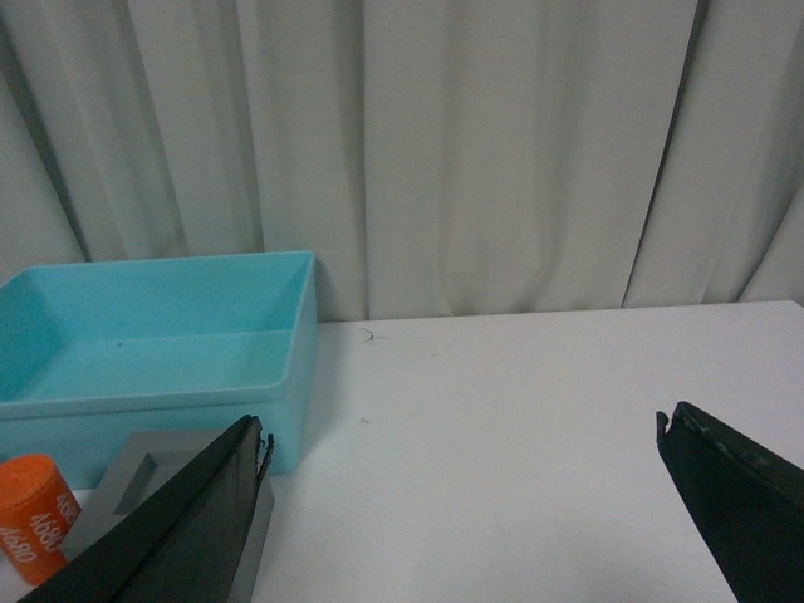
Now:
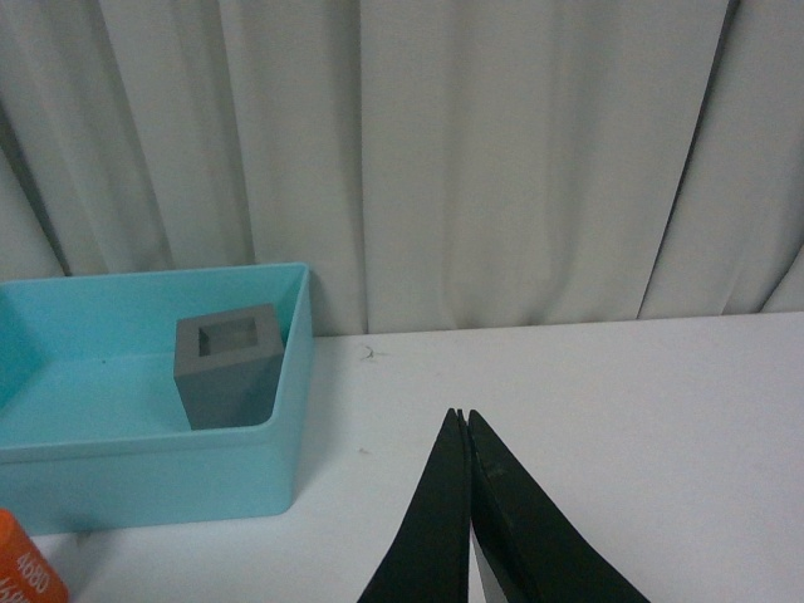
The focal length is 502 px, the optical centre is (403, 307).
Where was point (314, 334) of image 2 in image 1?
[319, 319]
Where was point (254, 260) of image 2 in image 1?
[263, 249]
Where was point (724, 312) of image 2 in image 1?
[703, 301]
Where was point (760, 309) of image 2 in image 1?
[737, 299]
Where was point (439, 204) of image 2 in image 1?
[435, 195]
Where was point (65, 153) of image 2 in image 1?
[93, 146]
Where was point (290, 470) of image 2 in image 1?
[297, 433]
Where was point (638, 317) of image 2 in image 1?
[623, 305]
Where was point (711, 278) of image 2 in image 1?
[690, 268]
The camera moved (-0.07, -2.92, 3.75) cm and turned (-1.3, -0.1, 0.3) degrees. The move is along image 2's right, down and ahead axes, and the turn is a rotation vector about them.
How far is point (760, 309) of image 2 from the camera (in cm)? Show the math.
In image 1: (737, 299)
Lens distortion: small
Corrected for the turn = (737, 299) rotated by (1.3, 0.1, -0.3) degrees = (738, 286)
Parallax in y = 286 − 309 = -23 px
Pixels from centre = 286 − 307 = -21 px
Depth = (focal length × move down − pixels from centre × move ahead) ÷ parallax = (502 × (-2.92) − (-21) × 3.75) ÷ (-23) = (-1465.84 − (-78.75)) ÷ (-23) = -1387.09 ÷ (-23) = 60.3 cm
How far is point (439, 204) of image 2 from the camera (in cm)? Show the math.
In image 1: (435, 195)
Lens distortion: small
Corrected for the turn = (435, 195) rotated by (1.3, 0.1, -0.3) degrees = (435, 183)
Parallax in y = 183 − 204 = -21 px
Pixels from centre = 183 − 307 = -124 px
Depth = (focal length × move down − pixels from centre × move ahead) ÷ parallax = (502 × (-2.92) − (-124) × 3.75) ÷ (-21) = (-1465.84 − (-465)) ÷ (-21) = -1000.84 ÷ (-21) = 47.7 cm
